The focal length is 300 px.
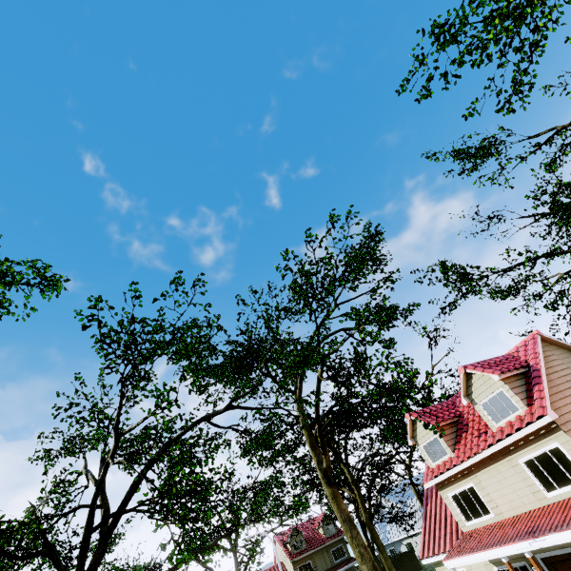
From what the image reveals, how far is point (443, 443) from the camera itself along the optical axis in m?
16.4

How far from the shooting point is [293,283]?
19717 mm

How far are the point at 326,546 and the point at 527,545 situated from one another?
39671mm

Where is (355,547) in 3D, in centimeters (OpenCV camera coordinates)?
(460, 1738, 2053)

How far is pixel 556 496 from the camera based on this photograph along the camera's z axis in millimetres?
12097

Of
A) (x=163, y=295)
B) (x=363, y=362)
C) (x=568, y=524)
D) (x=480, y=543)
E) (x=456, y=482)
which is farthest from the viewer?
(x=363, y=362)

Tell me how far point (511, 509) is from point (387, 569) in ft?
62.9

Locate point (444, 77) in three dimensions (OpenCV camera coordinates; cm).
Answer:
(686, -898, 1318)

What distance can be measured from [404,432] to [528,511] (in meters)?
12.9

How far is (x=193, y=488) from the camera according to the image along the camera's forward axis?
6.72 meters

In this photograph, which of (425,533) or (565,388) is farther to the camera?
(425,533)

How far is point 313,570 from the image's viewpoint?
3918 centimetres

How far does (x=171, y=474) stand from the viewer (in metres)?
12.2

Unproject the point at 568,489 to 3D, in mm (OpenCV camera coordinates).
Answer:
(10574, 7633, 11718)

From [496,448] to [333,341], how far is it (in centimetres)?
950

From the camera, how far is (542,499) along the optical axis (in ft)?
41.0

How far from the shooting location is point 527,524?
477 inches

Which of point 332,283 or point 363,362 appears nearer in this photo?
point 332,283

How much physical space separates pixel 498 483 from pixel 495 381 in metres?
4.69

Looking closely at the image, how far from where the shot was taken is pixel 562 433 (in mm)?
11766

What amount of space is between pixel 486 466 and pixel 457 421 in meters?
3.15

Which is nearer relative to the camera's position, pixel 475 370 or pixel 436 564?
pixel 475 370

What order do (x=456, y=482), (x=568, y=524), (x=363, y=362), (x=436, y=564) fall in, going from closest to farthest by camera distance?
(x=568, y=524) < (x=456, y=482) < (x=436, y=564) < (x=363, y=362)
